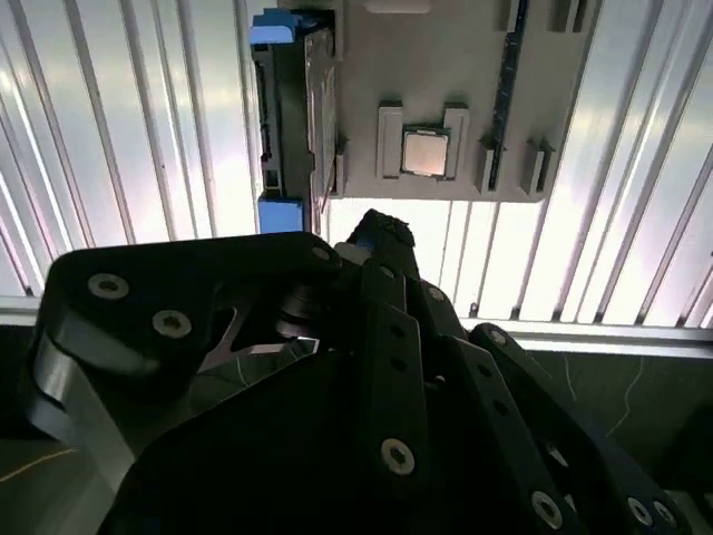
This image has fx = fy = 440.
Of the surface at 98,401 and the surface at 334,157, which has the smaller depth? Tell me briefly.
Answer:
The surface at 98,401 sits closer.
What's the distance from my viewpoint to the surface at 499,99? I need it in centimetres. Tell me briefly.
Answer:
The surface at 499,99 sits about 31.2 cm away.
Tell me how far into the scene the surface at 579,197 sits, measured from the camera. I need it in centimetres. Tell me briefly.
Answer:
The camera is 36.3 cm from the surface at 579,197.
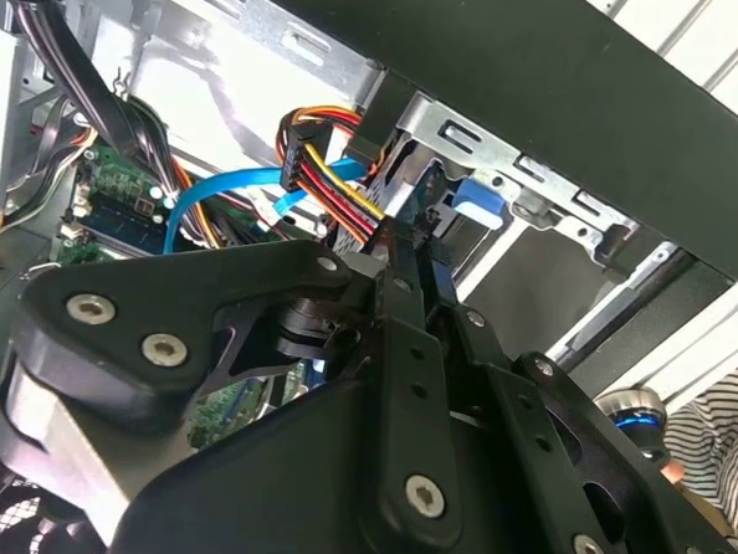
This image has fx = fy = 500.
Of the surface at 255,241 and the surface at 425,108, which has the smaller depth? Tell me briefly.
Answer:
The surface at 425,108 sits closer.
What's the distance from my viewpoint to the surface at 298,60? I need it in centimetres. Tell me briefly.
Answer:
The surface at 298,60 sits about 12.6 cm away.
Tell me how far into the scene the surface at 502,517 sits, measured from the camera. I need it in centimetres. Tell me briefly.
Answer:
The camera is 7.3 cm from the surface at 502,517.
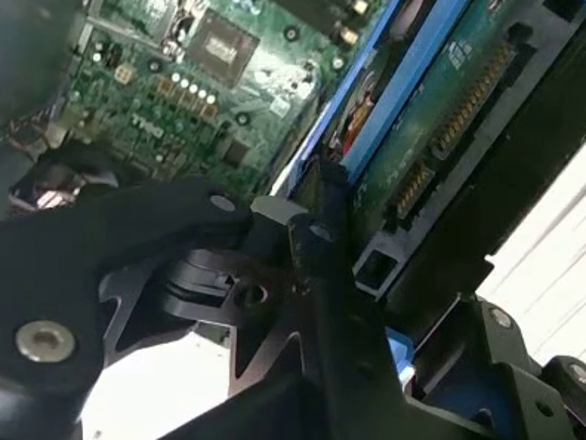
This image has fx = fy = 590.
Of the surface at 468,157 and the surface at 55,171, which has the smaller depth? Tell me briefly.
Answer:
The surface at 468,157 sits closer.
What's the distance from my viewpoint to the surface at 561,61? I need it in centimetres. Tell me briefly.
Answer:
The surface at 561,61 sits about 10.2 cm away.
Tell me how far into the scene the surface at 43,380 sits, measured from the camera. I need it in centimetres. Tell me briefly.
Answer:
The camera is 6.5 cm from the surface at 43,380.
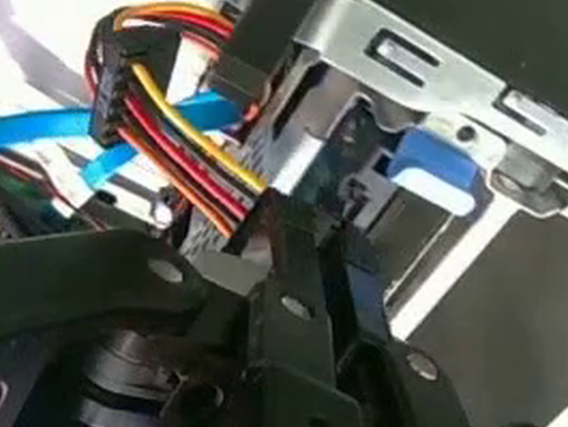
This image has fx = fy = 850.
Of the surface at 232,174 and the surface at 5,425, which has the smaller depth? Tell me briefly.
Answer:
The surface at 5,425 sits closer.
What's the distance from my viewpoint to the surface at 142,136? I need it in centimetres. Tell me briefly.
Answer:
The surface at 142,136 sits about 16.0 cm away.
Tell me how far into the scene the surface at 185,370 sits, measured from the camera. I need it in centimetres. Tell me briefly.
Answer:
The camera is 10.7 cm from the surface at 185,370.
